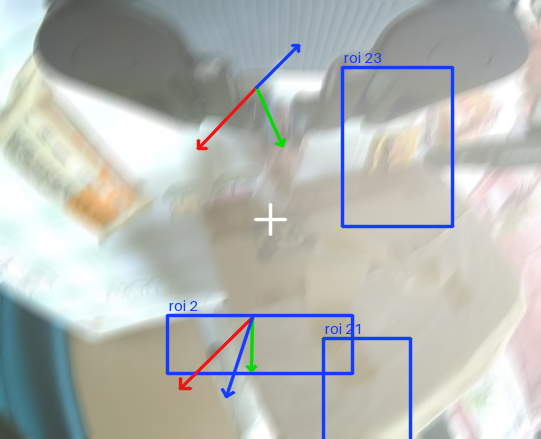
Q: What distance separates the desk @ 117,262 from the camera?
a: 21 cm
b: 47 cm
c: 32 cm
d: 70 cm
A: a: 21 cm
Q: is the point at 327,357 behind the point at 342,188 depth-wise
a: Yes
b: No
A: b: No
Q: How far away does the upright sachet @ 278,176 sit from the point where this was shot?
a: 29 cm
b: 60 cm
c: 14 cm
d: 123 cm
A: c: 14 cm
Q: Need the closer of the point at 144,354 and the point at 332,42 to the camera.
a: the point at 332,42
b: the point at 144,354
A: a: the point at 332,42
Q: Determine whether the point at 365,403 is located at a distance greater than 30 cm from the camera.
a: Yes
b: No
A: b: No
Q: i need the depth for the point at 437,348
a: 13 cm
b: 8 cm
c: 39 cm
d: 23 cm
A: a: 13 cm
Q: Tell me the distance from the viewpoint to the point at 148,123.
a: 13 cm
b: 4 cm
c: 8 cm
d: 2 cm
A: a: 13 cm
